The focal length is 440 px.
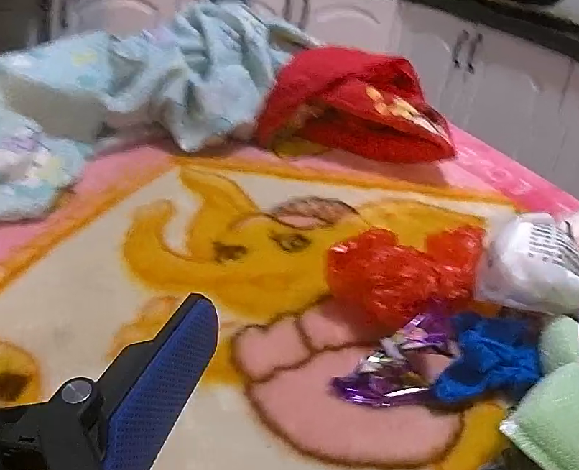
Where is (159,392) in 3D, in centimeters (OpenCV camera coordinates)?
(-2.9, 3.3, 8.8)

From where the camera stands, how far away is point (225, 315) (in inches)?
11.50

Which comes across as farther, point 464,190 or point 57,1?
point 57,1

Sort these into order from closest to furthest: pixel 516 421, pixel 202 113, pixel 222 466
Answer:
pixel 516 421, pixel 222 466, pixel 202 113

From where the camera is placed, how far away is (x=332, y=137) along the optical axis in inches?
20.63

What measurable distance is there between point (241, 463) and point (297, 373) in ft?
0.232

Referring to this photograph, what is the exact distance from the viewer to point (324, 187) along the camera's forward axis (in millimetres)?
448

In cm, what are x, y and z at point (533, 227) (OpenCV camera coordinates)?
(15.7, -0.2, 25.6)

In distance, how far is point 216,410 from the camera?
23.2 cm

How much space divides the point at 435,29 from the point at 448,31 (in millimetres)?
70

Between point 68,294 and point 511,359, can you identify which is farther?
point 68,294

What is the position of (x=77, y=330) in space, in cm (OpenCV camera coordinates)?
(-14.2, 6.4, 26.3)

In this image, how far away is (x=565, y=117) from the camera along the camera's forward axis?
0.920 meters

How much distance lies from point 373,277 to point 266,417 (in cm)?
10.9

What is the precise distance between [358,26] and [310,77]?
1.207 metres

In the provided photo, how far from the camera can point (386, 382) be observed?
0.804 ft

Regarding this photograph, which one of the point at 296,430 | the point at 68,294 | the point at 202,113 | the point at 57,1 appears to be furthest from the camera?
the point at 57,1

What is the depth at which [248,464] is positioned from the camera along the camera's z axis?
0.680 feet

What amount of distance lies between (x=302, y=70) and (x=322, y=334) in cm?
30.4

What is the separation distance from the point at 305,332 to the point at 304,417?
0.066 m

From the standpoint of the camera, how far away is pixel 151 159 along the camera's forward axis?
0.455 meters

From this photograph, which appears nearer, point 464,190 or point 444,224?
point 444,224

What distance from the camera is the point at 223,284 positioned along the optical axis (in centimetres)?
31.6
